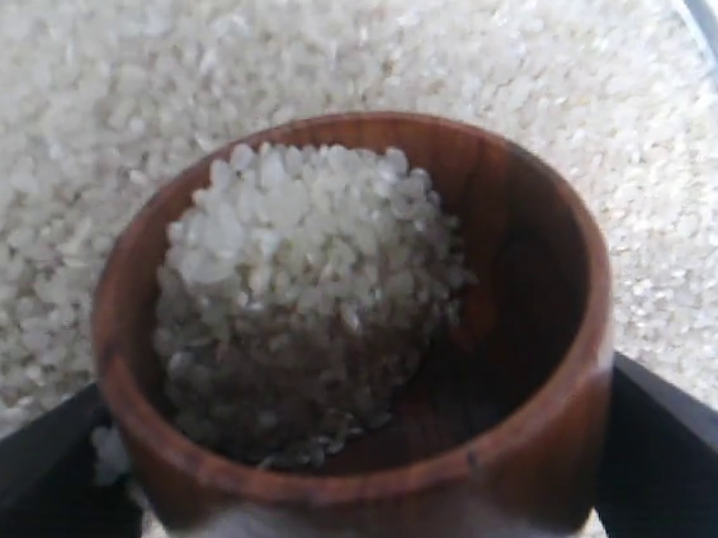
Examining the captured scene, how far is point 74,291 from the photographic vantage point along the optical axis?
0.428 feet

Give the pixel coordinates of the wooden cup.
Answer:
[518,397]

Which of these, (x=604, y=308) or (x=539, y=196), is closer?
(x=604, y=308)

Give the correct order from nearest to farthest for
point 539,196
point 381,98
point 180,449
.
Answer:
point 180,449 → point 539,196 → point 381,98

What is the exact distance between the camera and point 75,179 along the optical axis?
0.129 m

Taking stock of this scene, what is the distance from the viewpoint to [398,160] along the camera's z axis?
11.5 cm

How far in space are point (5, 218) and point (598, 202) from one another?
0.133 meters

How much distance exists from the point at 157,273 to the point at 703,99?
0.141 metres

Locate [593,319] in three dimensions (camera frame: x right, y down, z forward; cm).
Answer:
(3.0, 0.6, 8.1)

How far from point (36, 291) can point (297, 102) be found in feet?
0.219

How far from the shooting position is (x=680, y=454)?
3.33 inches

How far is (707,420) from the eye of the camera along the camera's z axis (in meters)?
0.084

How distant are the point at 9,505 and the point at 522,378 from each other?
86mm

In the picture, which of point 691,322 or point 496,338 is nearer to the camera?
point 496,338

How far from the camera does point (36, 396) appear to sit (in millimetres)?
129

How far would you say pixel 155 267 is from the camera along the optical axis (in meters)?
0.102

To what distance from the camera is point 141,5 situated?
0.128 meters

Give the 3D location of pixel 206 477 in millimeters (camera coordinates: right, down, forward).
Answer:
(-17, 23, 69)
